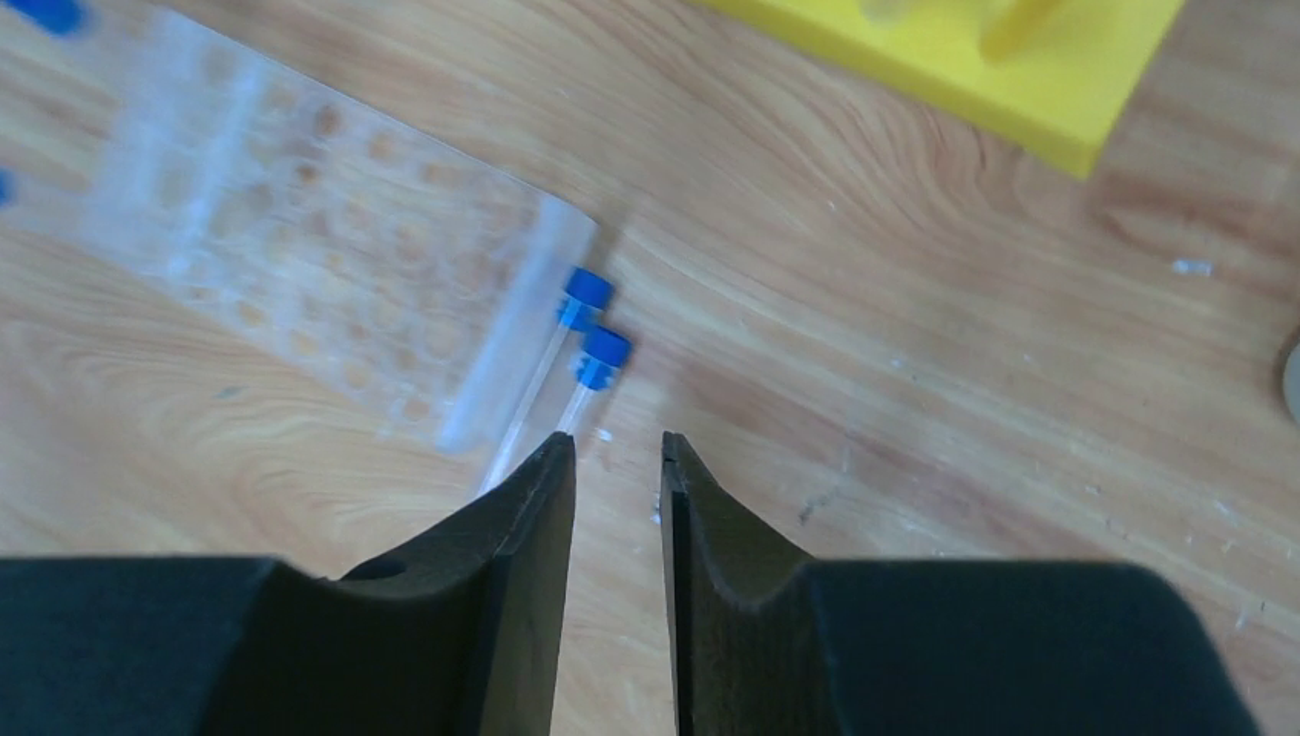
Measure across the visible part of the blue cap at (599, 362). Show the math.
Actual size ≈ 1.8 cm
Endpoints: (587, 387), (614, 333)
Size in the image = √((614 − 587)² + (387 − 333)²) = 60 px
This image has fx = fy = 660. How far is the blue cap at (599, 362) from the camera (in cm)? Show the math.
Distance from the camera = focal length × actual size ÷ size in the image = 660 × 1.8 ÷ 60 = 19.8 cm
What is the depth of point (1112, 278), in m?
0.18
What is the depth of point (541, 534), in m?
0.10
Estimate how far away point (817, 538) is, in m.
0.20
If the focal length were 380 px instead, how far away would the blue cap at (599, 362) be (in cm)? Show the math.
Distance from the camera = focal length × actual size ÷ size in the image = 380 × 1.8 ÷ 60 = 11.4 cm
